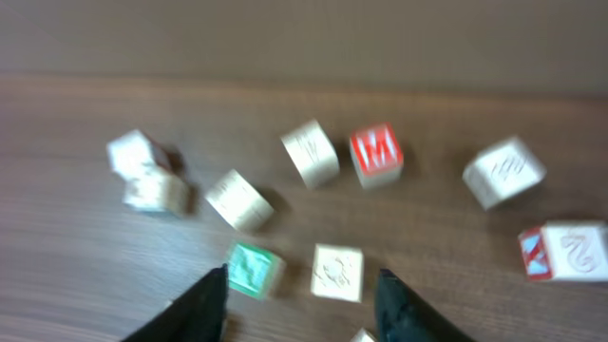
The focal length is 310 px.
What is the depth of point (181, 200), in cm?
26.5
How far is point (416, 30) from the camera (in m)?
0.21
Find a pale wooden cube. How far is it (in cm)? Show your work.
Pixel: (307, 142)
Opposite edges: (294, 164), (331, 144)
Apparent size = sqrt((331 - 294)^2 + (164 - 144)^2) = 42 px
Physical size ≈ 3.2 cm
Distance = focal length * physical size / apparent size = 310 * 3.2 / 42 = 23.6 cm
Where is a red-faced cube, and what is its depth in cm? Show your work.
Pixel: (376, 155)
Opposite edges: (367, 128), (386, 182)
Apparent size = sqrt((386 - 367)^2 + (182 - 128)^2) = 57 px
Physical size ≈ 4.5 cm
Distance = focal length * physical size / apparent size = 310 * 4.5 / 57 = 24.5 cm
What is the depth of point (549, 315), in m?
0.20
